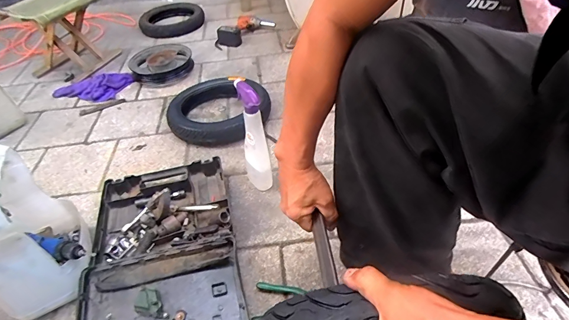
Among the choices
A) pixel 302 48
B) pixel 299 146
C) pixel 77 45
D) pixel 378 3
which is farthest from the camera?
pixel 77 45

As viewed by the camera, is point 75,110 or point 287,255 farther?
point 75,110

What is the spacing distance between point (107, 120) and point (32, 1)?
1.809 ft

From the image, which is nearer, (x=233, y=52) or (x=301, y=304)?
(x=301, y=304)

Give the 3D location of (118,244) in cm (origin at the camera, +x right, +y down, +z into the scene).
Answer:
(-38.8, 19.8, 75.9)

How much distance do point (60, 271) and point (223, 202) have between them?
0.38 metres

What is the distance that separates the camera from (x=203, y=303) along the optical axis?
0.66 m

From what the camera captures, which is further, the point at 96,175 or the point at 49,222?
the point at 96,175

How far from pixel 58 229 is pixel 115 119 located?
521 mm

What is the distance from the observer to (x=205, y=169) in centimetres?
95.9

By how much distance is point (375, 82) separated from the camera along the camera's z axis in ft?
1.31

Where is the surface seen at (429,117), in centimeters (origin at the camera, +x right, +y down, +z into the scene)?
(16.3, -4.7, 39.6)

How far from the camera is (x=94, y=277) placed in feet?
2.21

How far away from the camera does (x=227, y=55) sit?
5.033 feet

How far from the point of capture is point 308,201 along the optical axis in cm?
54.8

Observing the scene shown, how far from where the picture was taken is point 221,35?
5.069 ft

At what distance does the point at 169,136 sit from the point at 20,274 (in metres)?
0.61

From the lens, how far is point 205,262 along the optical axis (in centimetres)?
69.6

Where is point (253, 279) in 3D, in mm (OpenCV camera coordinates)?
(-69, 262, 724)

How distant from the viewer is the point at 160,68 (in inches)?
53.79

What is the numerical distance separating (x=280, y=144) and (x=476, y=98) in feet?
0.87

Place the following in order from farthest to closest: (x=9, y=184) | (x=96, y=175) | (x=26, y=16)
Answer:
1. (x=26, y=16)
2. (x=96, y=175)
3. (x=9, y=184)

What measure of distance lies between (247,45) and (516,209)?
140.9 centimetres
